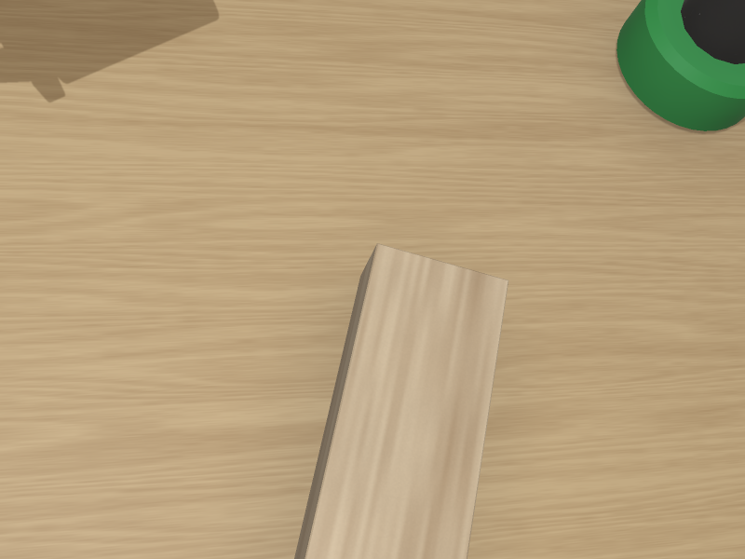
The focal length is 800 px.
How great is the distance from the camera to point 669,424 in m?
0.327

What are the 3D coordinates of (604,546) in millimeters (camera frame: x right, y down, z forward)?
(88, 101, 302)

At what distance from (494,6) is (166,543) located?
0.932 ft

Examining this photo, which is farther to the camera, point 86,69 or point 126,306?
point 86,69

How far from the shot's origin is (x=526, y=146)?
0.364 m

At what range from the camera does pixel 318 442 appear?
0.967 feet

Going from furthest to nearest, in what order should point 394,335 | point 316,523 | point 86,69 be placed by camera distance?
point 86,69 > point 394,335 > point 316,523

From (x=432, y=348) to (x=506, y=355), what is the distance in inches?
2.10

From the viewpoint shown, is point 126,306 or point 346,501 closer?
point 346,501

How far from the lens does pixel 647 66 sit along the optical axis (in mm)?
369

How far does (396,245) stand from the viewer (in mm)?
332

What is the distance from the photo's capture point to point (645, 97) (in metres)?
0.379

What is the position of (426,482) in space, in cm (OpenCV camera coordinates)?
(1.8, 6.7, 26.3)

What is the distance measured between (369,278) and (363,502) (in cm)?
7.8

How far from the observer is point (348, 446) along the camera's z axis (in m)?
0.263

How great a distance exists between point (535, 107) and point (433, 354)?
151 mm

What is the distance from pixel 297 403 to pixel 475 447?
0.227ft

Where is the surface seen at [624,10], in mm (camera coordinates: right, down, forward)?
(128, -137, 408)

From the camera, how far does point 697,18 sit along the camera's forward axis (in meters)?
0.355

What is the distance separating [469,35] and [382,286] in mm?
158

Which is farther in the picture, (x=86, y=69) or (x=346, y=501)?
(x=86, y=69)

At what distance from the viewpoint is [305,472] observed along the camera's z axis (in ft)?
0.951

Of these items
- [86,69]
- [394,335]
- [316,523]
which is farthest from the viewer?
[86,69]
